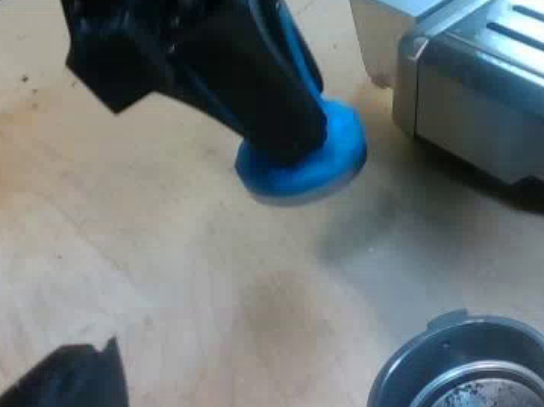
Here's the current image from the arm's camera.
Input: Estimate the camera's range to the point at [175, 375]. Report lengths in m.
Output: The point at [175, 375] sits about 0.349m away.
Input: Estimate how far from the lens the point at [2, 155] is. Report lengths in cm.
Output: The point at [2, 155] sits about 49.5cm away.
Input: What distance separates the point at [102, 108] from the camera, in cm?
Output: I'd say 50.4cm.
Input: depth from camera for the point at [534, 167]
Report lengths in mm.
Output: Depth: 335mm.
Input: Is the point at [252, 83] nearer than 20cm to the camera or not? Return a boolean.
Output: False
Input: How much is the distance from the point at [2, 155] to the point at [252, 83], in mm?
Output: ~229mm
